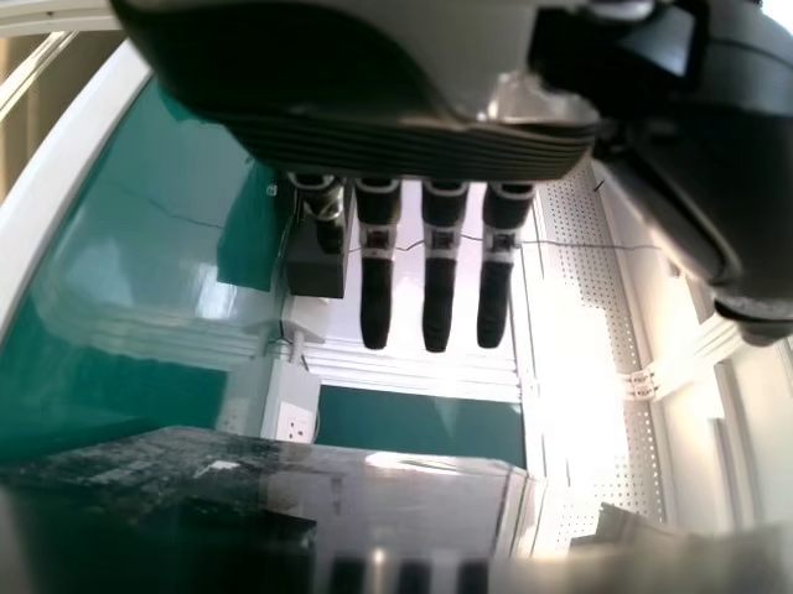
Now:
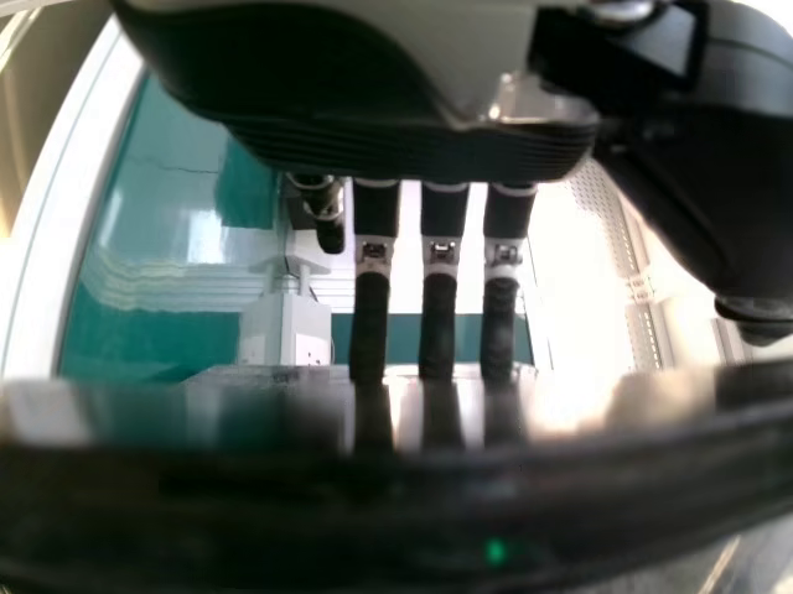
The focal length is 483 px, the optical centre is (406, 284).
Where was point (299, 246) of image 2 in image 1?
[296, 312]
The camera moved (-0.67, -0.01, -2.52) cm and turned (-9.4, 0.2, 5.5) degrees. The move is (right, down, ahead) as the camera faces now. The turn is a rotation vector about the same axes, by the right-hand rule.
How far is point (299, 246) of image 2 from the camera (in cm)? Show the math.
In image 1: (296, 312)
Lens distortion: small
Corrected for the turn = (296, 312) rotated by (9.4, -0.2, -5.5) degrees = (293, 243)
Parallax in x = 293 - 299 = -6 px, too small to triangulate
Depth by eye ~ 82.3 cm
